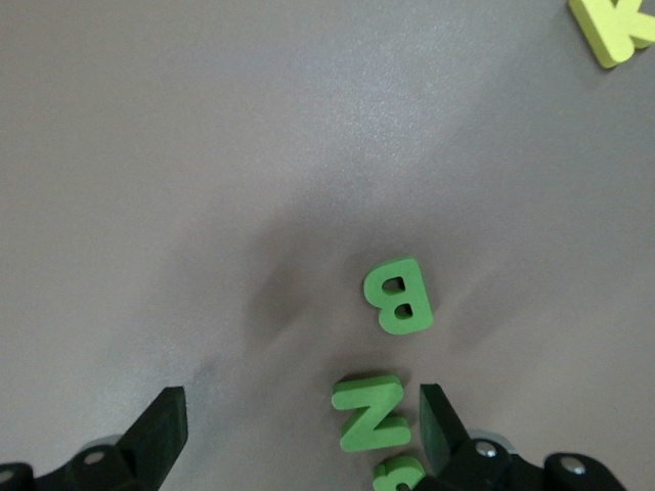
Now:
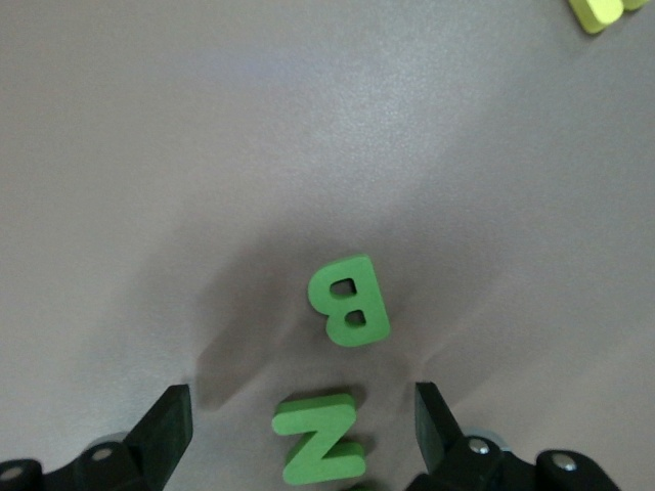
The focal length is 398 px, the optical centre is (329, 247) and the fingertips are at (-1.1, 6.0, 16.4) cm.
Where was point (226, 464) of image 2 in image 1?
[289, 436]
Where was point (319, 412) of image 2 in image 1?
[371, 390]
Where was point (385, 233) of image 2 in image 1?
[425, 236]
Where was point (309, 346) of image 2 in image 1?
[363, 332]
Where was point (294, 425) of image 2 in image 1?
[350, 401]
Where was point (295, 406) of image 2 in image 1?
[350, 385]
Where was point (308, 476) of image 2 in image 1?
[362, 444]
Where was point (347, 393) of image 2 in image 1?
[394, 374]
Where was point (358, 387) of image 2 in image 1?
[404, 368]
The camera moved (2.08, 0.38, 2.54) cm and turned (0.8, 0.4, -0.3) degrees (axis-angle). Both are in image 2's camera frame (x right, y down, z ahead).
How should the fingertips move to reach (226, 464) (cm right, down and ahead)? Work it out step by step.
Match in image 1: (289, 436)
Lens distortion: small
Corrected for the turn = (289, 436) rotated by (-0.8, -0.4, 0.3) degrees = (285, 443)
Disparity in x = 285 - 226 = 59 px
Pixels from centre = 285 - 329 = -44 px
Depth = (focal length · move right - pixels from centre · move ahead) / disparity = (398 · 2.08 - (-44) · 2.54) / 59 = (827.84 - (-111.76)) / 59 = 939.6 / 59 = 15.9 cm
Right of the camera ≈ -4.2 cm
Down from the camera ≈ 8.8 cm
From the fingertips = (right, down, depth) - fingertips = (-4.2, 8.8, 15.9) - (-1.1, 6.0, 16.4) = (-3.1, 2.8, -0.5) cm
Between the fingers? no
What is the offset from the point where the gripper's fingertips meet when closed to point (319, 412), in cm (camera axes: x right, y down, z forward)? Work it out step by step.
Match in image 1: (371, 390)
Lens distortion: small
Corrected for the turn = (371, 390) rotated by (-0.8, -0.4, 0.3) degrees = (368, 396)
Disparity in x = 368 - 319 = 49 px
Pixels from centre = 368 - 329 = 39 px
Depth = (focal length · move right - pixels from centre · move ahead) / disparity = (398 · 2.08 - 39 · 2.54) / 49 = (827.84 - 99.06) / 49 = 728.78 / 49 = 14.9 cm
Right of the camera = (x - centre x) · depth / focal length = (319 - 329) · 14.9 / 398 = -0.4 cm
Down from the camera = (y - centre y) · depth / focal length = (412 - 247) · 14.9 / 398 = 6.2 cm
From the fingertips = (right, down, depth) - fingertips = (-0.4, 6.2, 14.9) - (-1.1, 6.0, 16.4) = (0.7, 0.2, -1.5) cm
Between the fingers? yes
